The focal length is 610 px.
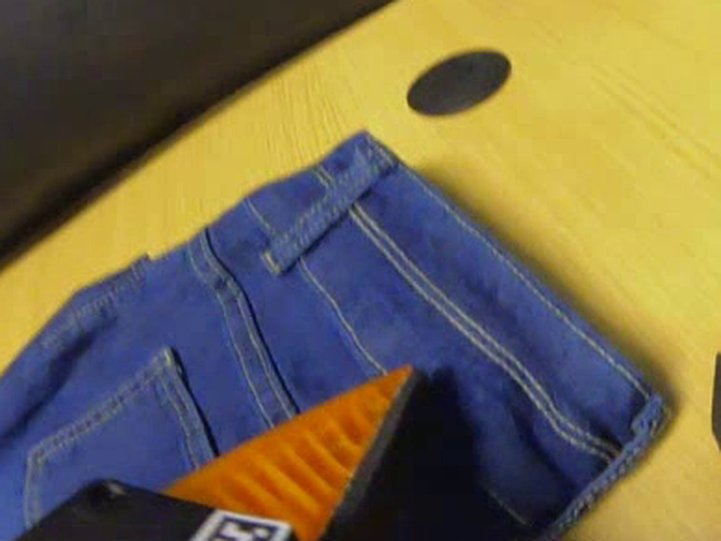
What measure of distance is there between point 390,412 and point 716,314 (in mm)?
101

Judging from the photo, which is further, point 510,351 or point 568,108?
point 568,108

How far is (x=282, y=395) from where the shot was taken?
19.9 cm

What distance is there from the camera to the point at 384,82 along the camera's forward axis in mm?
305

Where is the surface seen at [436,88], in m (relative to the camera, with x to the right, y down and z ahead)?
(0.036, -0.102, 0.280)

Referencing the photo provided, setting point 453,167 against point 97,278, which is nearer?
point 453,167

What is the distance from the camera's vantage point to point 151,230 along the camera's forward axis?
321 mm

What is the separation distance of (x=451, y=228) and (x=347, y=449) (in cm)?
10.3

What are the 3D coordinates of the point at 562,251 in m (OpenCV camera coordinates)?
(0.069, -0.007, 0.194)

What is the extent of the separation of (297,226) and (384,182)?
41 millimetres

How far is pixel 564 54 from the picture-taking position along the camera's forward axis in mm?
255

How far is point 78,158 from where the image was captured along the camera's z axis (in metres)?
0.37

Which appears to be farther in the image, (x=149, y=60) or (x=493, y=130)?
(x=149, y=60)

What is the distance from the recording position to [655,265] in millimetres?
174

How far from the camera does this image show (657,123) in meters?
0.21

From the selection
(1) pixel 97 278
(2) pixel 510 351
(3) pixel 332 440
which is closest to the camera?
(3) pixel 332 440

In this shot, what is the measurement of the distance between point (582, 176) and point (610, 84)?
6.2cm

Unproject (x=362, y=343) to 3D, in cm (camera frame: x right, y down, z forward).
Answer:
(0.0, 2.7, 19.4)

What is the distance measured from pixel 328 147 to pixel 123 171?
17.5 cm

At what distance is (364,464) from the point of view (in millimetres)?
116

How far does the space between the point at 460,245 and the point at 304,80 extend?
0.668 feet

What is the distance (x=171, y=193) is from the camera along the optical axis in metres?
0.34

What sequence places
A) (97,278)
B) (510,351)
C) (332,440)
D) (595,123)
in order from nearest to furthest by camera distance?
(332,440), (510,351), (595,123), (97,278)
